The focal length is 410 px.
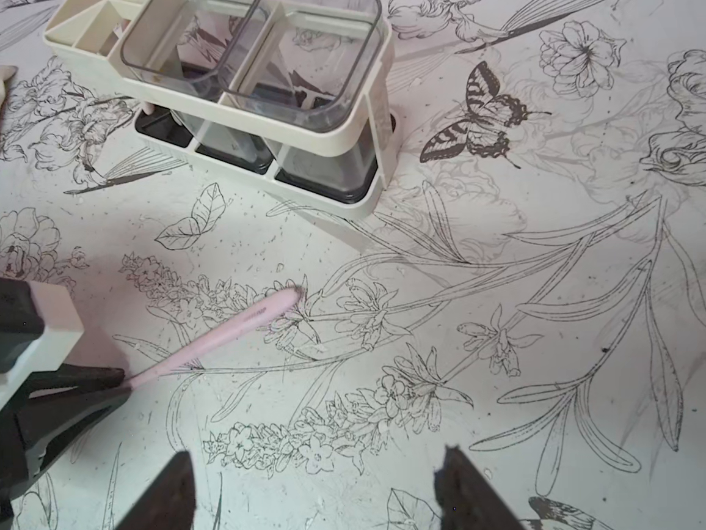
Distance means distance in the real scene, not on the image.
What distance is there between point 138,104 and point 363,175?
247mm

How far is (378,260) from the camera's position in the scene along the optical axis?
288 mm

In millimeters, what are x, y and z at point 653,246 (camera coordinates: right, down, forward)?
(177, -11, 263)

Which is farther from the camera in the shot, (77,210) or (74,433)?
(77,210)

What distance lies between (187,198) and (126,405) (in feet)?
0.503

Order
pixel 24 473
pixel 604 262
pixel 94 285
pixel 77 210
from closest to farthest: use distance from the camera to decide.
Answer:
pixel 24 473 < pixel 604 262 < pixel 94 285 < pixel 77 210

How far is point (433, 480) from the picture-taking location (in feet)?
0.802

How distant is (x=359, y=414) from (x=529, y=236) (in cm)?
15.1

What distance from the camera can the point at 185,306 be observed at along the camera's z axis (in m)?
0.300

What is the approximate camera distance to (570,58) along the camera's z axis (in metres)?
0.310

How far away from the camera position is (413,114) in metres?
0.318

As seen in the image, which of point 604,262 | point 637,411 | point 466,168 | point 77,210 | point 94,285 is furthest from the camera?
point 77,210

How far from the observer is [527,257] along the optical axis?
273 mm

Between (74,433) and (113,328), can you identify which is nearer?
(74,433)

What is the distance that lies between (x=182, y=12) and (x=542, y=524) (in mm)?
349

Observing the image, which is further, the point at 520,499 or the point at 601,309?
the point at 601,309

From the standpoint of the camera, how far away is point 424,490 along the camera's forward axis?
0.800ft

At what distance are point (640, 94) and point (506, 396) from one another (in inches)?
8.32

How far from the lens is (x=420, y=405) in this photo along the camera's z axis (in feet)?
0.843

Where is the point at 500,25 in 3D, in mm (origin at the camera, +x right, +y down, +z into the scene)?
(115, -177, 329)

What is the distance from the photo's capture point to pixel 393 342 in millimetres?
270

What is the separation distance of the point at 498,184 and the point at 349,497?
0.687 feet

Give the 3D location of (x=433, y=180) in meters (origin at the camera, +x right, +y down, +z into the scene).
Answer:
(0.056, -0.057, 0.299)
